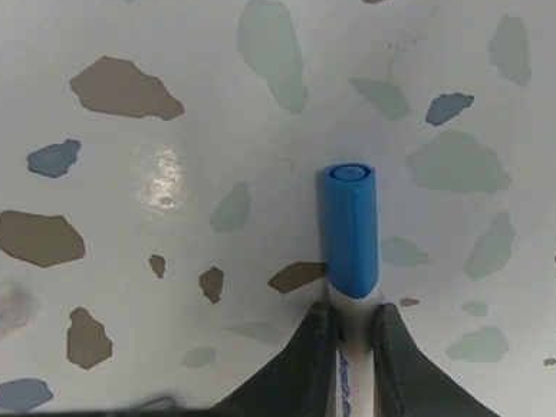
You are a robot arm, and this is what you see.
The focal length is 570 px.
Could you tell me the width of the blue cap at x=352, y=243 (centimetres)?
1.2 cm or so.
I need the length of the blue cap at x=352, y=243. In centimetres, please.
3.3 cm, roughly.
